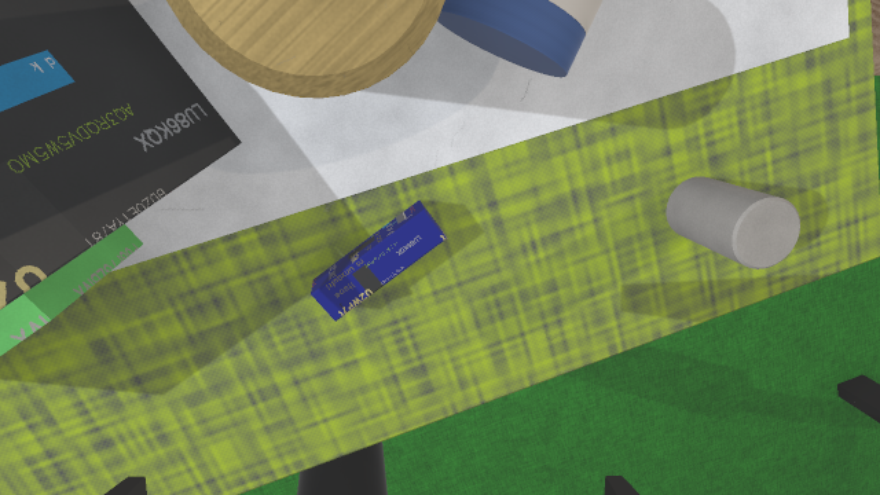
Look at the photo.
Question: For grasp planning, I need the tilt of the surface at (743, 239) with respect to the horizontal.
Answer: About 2 degrees

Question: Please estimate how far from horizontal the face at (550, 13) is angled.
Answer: About 11 degrees

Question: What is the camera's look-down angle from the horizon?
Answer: About 71 degrees

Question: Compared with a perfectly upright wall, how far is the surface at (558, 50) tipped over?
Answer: About 57 degrees

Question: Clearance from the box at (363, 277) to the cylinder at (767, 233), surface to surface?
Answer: About 11 cm

